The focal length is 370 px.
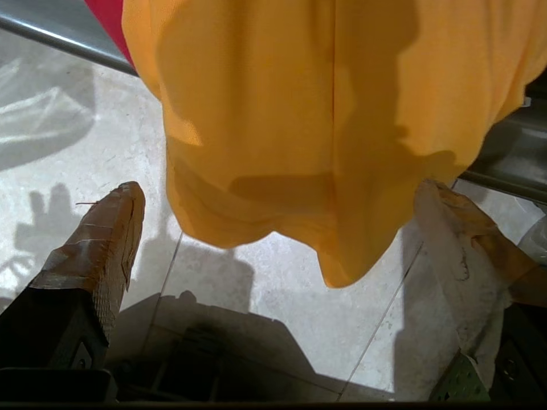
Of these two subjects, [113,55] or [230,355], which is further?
[230,355]

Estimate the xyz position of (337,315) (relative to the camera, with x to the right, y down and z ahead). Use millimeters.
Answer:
(99, 174, 582)

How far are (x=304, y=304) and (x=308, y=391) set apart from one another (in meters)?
0.161

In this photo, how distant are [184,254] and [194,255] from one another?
0.054 ft

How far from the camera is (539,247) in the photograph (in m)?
0.555

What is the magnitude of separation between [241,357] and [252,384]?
5.5 cm

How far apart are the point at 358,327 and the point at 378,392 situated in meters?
0.128

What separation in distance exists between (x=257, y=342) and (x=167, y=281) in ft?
0.582

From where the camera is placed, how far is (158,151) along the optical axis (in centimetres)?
53.0

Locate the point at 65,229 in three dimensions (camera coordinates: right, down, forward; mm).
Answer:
(-331, 39, 559)

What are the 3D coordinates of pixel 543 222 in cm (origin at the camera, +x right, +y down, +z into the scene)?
(38.7, 2.6, 54.9)

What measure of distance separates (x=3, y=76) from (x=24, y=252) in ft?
0.900

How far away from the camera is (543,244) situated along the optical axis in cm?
55.4

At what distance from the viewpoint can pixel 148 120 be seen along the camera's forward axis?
519mm

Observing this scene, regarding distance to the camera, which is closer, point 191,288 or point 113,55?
point 113,55

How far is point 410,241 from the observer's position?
1.826 feet

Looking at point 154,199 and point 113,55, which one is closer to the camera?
point 113,55

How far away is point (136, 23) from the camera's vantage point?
5.26 inches

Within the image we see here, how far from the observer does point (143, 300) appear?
1.918ft

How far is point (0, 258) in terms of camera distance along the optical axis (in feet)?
1.879

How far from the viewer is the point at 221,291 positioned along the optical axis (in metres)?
0.577
